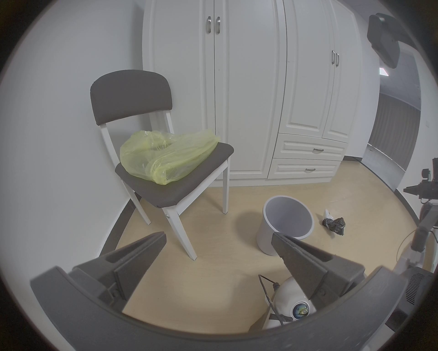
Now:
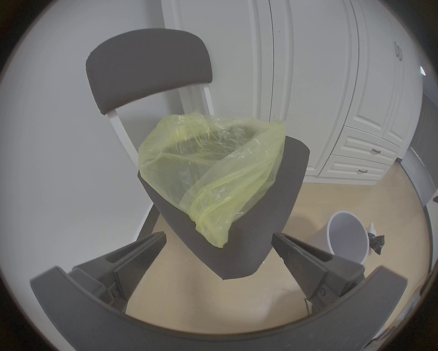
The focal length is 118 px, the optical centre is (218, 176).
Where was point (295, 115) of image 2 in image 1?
[234, 130]
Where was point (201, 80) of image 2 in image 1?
[164, 107]
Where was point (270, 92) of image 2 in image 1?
[214, 115]
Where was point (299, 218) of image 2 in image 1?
[252, 213]
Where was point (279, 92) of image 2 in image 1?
[220, 115]
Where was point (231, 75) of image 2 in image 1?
[185, 104]
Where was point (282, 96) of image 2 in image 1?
[223, 117]
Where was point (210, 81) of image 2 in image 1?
[171, 108]
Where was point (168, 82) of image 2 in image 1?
[141, 109]
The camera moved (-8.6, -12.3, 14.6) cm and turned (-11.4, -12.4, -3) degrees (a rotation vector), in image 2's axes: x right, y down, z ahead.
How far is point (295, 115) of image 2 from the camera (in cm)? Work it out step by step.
In image 1: (234, 130)
Lens distortion: too large to triangulate
Depth ≈ 42.9 cm
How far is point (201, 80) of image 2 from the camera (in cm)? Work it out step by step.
In image 1: (164, 107)
Lens distortion: too large to triangulate
Depth ≈ 34.0 cm
